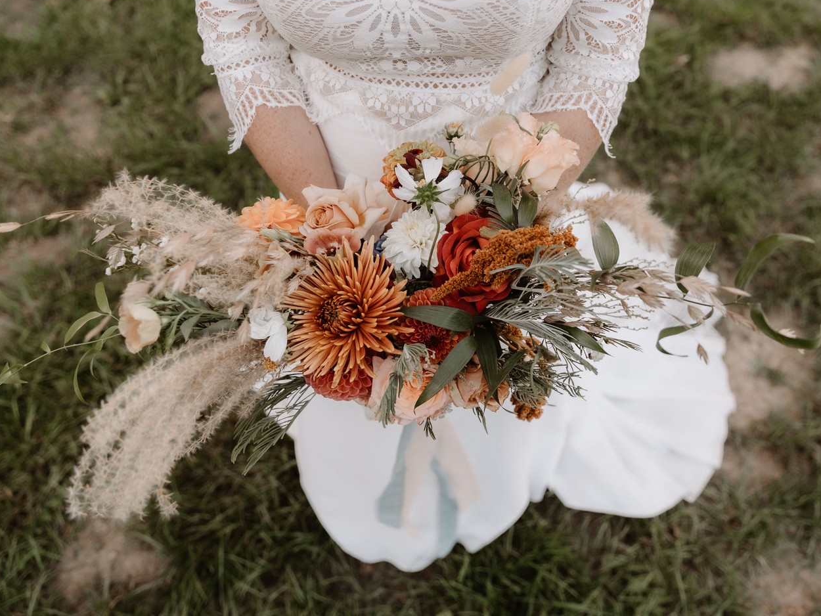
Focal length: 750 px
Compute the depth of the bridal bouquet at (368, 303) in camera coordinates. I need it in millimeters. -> Approximately 555 mm.
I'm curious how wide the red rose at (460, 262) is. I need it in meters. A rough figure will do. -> About 0.07 m.
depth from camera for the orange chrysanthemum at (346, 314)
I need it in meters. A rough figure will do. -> The depth is 0.55 m.
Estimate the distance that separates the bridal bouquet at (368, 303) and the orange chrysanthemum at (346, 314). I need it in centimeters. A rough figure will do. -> It comes to 2 cm.
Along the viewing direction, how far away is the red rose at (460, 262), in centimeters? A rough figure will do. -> It's about 56 cm away.
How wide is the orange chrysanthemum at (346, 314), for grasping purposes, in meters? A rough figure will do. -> Best guess: 0.11 m.
